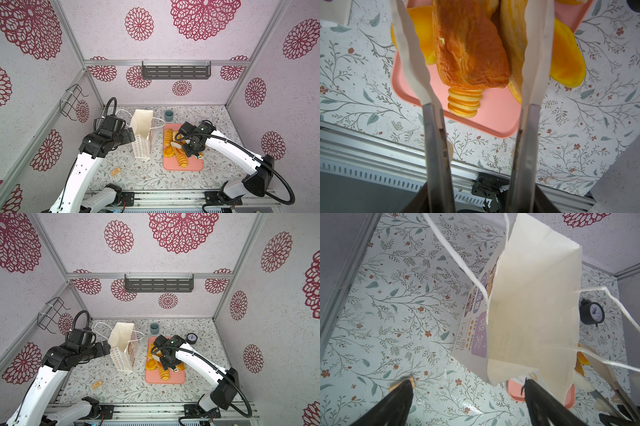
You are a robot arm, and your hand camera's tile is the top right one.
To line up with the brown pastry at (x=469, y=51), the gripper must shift left.
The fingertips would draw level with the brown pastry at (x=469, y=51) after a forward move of 8.6 cm.
